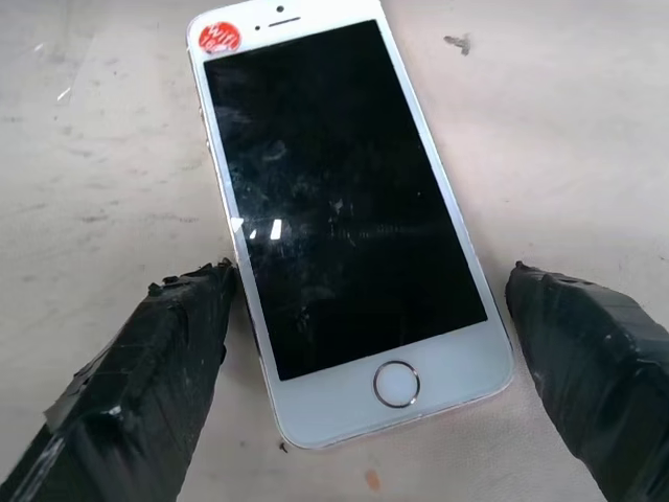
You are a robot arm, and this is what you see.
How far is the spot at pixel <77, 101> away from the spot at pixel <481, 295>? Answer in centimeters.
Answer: 12.9 cm
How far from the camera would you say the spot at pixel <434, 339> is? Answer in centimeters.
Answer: 9.5 cm
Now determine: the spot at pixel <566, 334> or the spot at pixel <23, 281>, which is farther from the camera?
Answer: The spot at pixel <23, 281>
